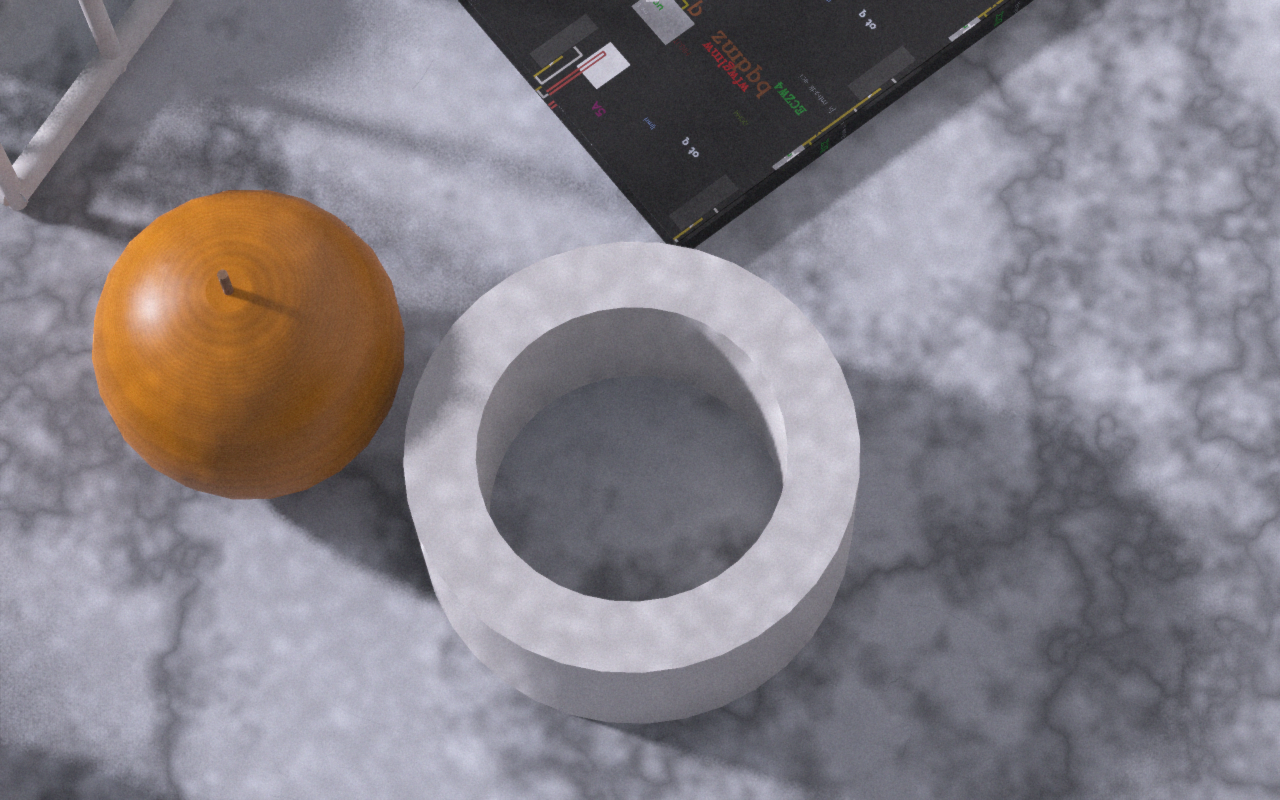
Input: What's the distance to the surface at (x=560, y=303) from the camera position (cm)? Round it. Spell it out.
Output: Seventy-nine centimetres.
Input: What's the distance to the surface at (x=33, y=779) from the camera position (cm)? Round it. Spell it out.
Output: Eighty centimetres.
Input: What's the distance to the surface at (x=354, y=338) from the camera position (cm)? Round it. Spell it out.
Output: Seventy-eight centimetres.
